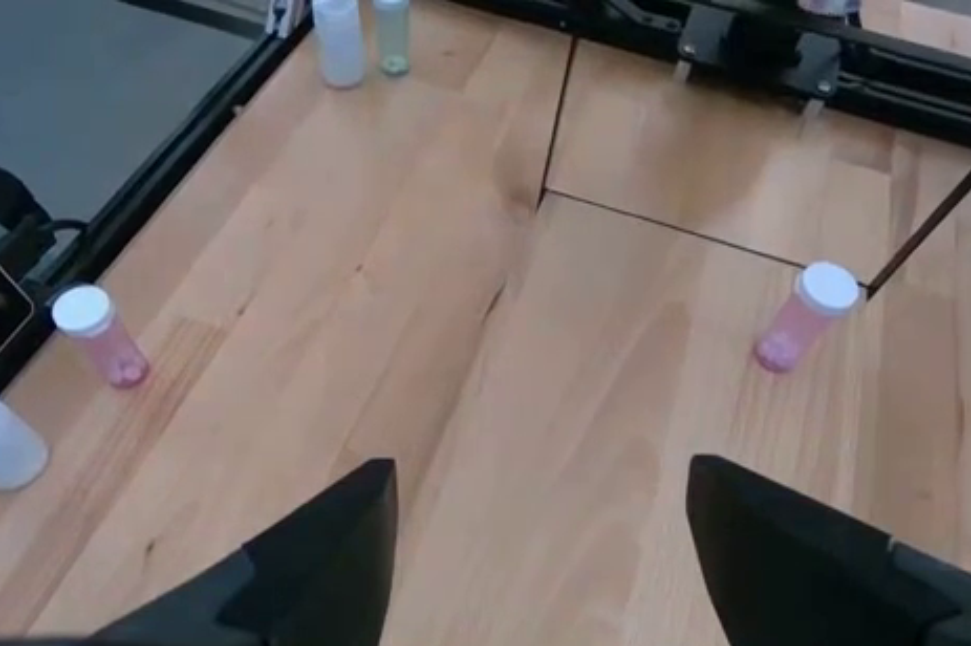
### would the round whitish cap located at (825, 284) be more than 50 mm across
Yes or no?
No.

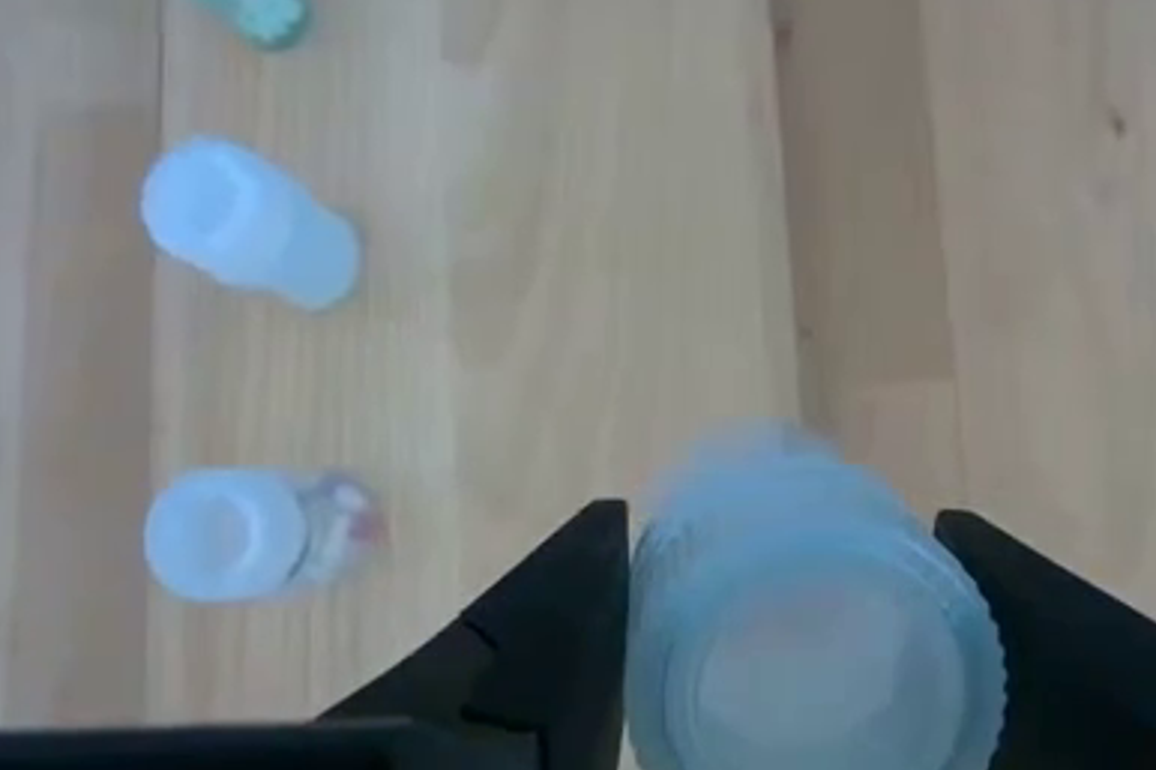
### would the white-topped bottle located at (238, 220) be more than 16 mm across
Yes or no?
Yes.

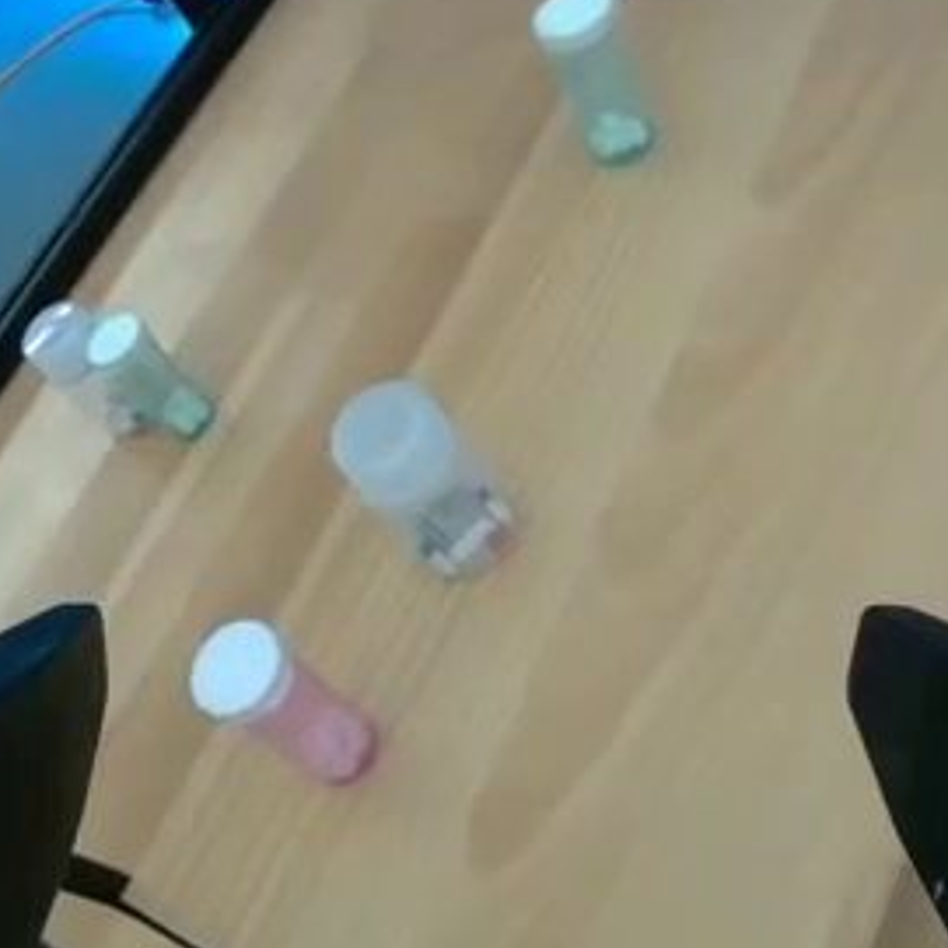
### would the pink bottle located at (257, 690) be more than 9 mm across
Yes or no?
Yes.

